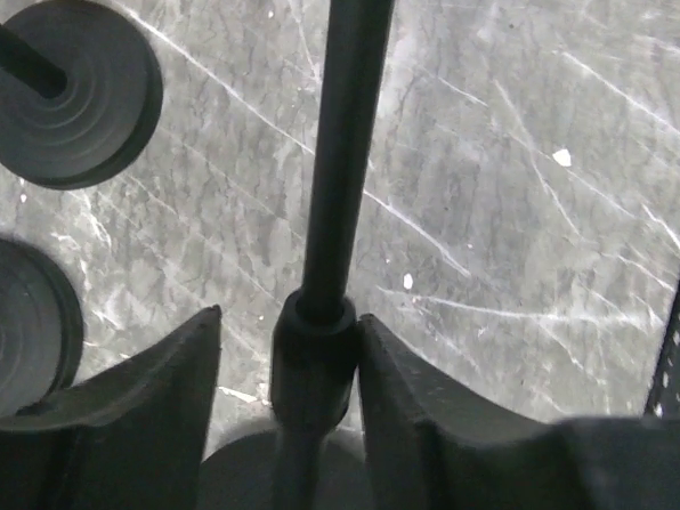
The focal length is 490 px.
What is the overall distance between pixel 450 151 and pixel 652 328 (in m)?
0.14

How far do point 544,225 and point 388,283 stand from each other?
89 mm

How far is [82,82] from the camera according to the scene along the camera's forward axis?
0.27 meters

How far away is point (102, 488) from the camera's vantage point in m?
0.07

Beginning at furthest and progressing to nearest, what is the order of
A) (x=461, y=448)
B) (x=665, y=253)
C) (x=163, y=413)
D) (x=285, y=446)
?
(x=665, y=253)
(x=285, y=446)
(x=163, y=413)
(x=461, y=448)

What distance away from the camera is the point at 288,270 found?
10.63 inches

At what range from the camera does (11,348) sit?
0.25 meters

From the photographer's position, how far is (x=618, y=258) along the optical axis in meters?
0.27

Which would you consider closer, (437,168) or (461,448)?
(461,448)

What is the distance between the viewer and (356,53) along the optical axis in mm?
90

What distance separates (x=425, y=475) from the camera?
0.08m

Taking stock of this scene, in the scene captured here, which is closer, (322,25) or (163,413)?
(163,413)

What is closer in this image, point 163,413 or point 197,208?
point 163,413

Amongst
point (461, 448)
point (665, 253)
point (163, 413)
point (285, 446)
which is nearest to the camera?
point (461, 448)

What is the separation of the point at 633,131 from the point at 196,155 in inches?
9.40

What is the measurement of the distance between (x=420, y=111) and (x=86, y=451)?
250 millimetres

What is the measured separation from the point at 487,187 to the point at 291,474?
0.614 feet

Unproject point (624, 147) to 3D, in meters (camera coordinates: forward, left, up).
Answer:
(0.272, -0.152, 0.057)

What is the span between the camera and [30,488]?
0.05 meters

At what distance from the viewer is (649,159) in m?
0.27

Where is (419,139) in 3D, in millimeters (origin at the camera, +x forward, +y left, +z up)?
(275, -43, 63)

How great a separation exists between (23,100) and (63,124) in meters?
0.03

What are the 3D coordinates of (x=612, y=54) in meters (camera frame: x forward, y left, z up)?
(0.277, -0.147, 0.109)
